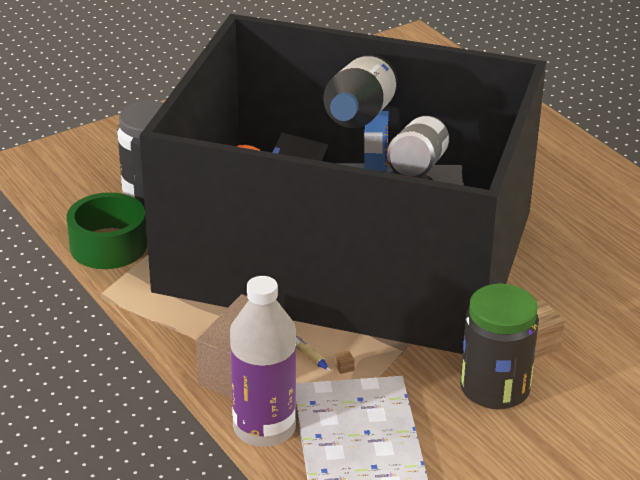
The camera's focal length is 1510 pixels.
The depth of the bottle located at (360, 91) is 5.6 ft.
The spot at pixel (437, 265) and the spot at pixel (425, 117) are 0.7 ft apart.
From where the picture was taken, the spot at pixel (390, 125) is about 6.3 ft away.
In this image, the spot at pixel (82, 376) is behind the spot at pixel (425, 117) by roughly 3.7 ft.
